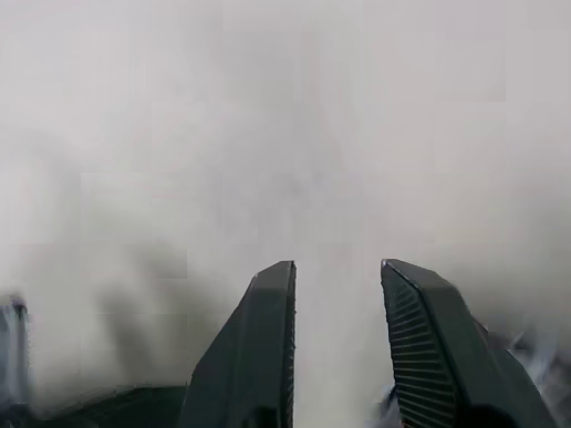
depth from camera for the point at 121,351

8.2 in

closer one? the point at 116,338 / the point at 477,352

The point at 477,352

what depth is the point at 196,374 at

2.6 in

Where along the depth axis is the point at 266,355, counting from the camera?

2.6 in

Check whether the point at 396,300 lies at a greater depth than the point at 184,406. Write 1 for yes and 0 for no.

1

